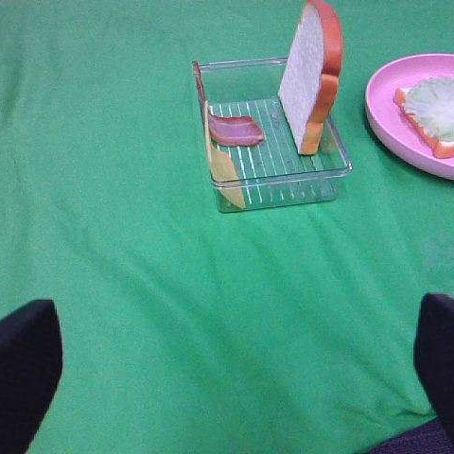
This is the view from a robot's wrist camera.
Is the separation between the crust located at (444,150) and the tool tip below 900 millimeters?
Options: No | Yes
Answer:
Yes
